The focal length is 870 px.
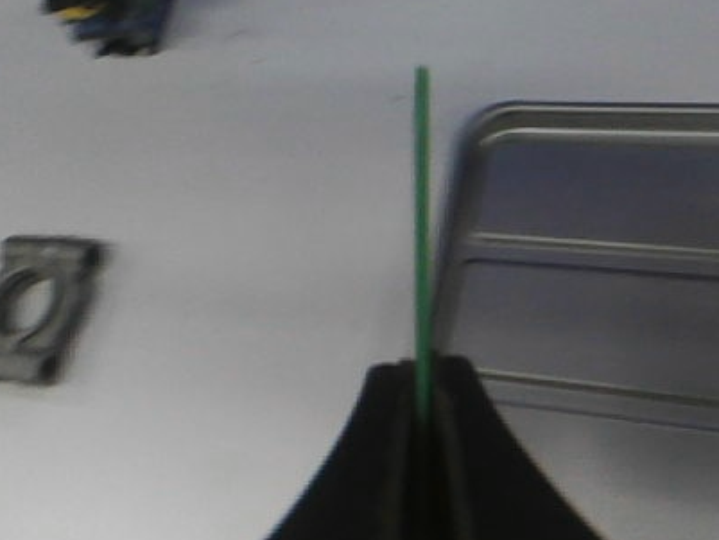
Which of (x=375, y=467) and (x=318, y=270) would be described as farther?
(x=318, y=270)

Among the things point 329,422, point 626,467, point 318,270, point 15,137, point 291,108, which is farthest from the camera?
point 15,137

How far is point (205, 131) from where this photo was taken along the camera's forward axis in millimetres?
339

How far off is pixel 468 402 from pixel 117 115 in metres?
0.288

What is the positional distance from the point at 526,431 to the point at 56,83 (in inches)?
9.60

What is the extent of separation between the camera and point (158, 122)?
0.348m

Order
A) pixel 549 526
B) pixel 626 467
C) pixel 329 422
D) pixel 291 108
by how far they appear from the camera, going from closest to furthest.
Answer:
pixel 549 526
pixel 626 467
pixel 329 422
pixel 291 108

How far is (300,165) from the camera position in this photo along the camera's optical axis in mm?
319

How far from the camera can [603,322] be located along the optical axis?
0.859 feet

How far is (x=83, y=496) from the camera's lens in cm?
29.9

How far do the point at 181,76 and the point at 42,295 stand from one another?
0.099m

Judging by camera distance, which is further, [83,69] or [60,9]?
[83,69]

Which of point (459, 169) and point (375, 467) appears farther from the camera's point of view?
point (459, 169)

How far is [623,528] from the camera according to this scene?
0.241 meters

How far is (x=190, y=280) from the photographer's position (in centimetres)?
31.7

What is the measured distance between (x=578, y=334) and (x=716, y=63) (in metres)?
0.102

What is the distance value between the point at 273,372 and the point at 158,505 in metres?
0.053

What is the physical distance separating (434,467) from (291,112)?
0.244 metres

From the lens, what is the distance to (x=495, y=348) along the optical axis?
270mm

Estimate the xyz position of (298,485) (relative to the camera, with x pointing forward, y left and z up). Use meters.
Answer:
(0.278, 0.018, -0.065)

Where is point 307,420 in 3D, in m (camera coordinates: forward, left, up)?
(0.284, 0.016, -0.047)

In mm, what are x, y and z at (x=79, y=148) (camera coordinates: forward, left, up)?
(356, 111, 49)

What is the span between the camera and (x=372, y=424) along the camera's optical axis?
0.319 ft
